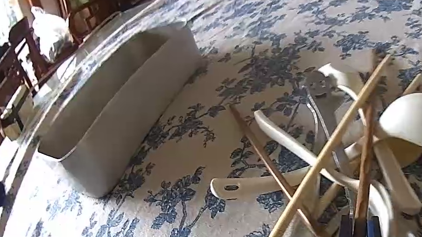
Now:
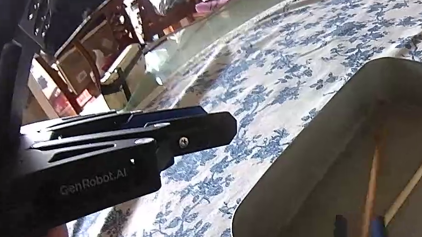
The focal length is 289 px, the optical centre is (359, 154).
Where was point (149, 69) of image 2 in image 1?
[36, 104]
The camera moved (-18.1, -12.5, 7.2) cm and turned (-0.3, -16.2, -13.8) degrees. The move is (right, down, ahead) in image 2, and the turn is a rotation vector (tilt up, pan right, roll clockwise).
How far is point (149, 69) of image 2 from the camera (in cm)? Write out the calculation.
In image 1: (36, 104)
Lens distortion: too large to triangulate
Estimated depth: about 50.3 cm
